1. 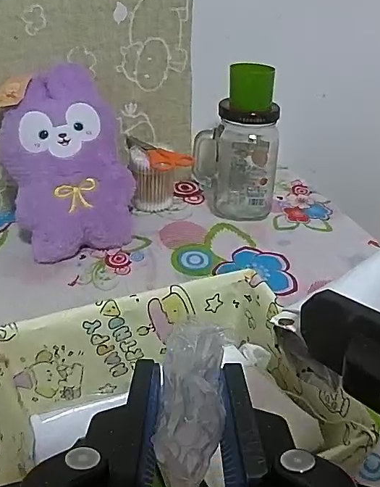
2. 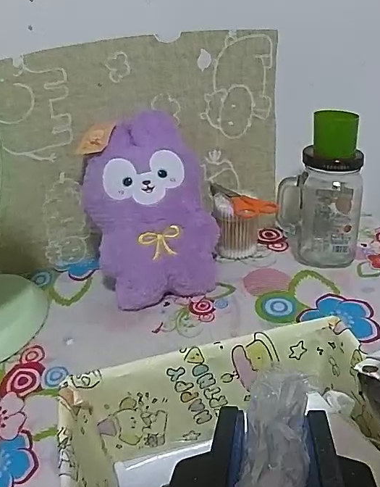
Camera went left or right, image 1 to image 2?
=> left
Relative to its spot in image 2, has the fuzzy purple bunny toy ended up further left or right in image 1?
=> left
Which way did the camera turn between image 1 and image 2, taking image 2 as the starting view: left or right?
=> right
